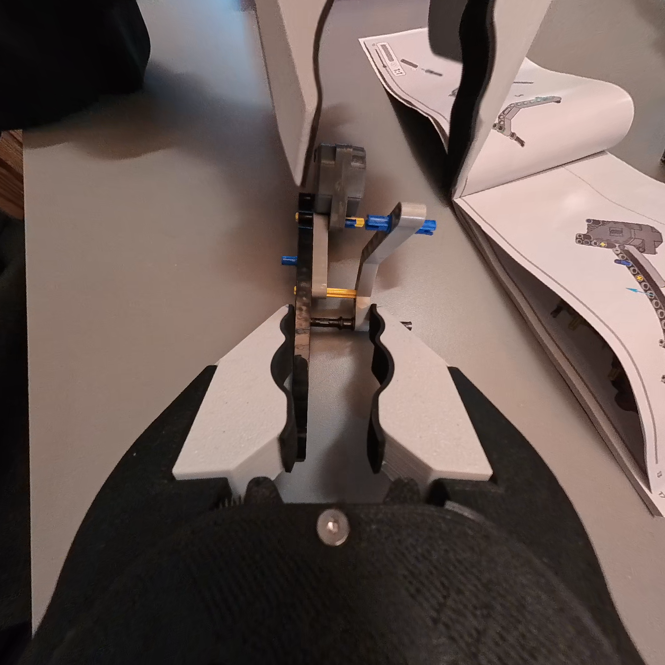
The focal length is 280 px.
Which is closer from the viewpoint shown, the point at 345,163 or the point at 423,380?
the point at 423,380

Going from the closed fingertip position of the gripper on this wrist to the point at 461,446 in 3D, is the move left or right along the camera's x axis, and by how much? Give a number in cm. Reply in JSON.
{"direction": "right", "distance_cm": 3.1}

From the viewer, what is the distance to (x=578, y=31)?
25.2 cm

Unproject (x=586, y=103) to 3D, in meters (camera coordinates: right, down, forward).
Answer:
(0.164, -0.148, 0.180)

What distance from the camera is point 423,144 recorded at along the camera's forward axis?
0.674 feet

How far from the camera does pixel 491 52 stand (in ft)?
0.290

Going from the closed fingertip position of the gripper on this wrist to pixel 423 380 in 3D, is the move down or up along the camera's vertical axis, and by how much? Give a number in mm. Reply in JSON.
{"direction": "down", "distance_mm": 29}

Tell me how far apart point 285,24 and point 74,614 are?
0.441 feet

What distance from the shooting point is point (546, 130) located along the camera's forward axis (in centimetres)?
17.7

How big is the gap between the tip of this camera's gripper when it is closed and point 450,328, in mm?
70

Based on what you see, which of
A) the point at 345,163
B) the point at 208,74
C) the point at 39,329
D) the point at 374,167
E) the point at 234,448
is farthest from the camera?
the point at 208,74

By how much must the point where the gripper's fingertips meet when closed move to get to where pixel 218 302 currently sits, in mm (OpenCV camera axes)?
(-67, -3, 11)

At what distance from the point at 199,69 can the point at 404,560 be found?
331 millimetres

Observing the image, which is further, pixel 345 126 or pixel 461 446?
pixel 345 126

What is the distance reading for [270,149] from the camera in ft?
0.659

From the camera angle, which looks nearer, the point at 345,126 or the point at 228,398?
the point at 228,398

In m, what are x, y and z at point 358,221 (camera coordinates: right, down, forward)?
(0.015, -0.064, 0.160)

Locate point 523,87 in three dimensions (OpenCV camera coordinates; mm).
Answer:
(137, -175, 199)

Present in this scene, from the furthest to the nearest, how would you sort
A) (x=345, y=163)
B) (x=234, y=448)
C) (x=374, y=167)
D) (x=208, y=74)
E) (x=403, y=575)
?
(x=208, y=74)
(x=374, y=167)
(x=345, y=163)
(x=234, y=448)
(x=403, y=575)

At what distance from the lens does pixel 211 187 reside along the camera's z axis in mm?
190

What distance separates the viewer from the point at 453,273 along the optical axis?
172 millimetres

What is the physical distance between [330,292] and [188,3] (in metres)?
0.324

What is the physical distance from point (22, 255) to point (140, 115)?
12.9 centimetres

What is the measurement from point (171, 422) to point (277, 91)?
105mm

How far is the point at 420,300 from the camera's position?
6.55 inches

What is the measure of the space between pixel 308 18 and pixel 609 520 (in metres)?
0.229

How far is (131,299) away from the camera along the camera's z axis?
163 millimetres
